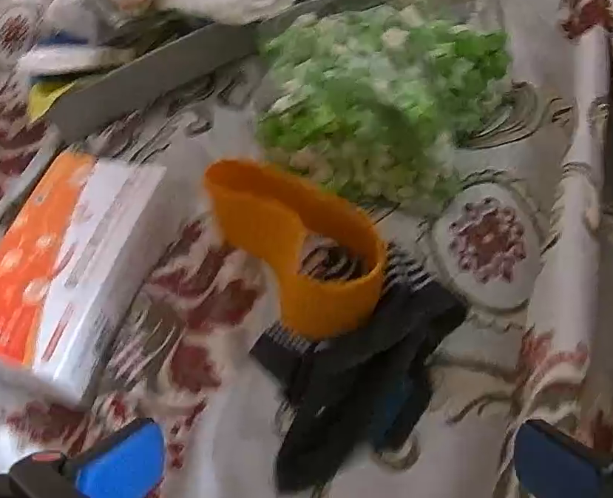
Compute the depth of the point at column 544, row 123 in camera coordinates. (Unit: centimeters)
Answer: Roughly 26.8 centimeters from the viewpoint.
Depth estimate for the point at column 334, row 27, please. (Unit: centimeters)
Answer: I'd say 29.2 centimeters.
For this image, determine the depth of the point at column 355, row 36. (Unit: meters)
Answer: Estimated at 0.283 meters.
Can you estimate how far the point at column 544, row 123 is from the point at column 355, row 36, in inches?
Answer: Just about 4.4 inches.
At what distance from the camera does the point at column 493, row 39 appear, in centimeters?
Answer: I'd estimate 25.3 centimeters.
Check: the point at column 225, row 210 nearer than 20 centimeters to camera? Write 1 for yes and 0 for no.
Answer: 0
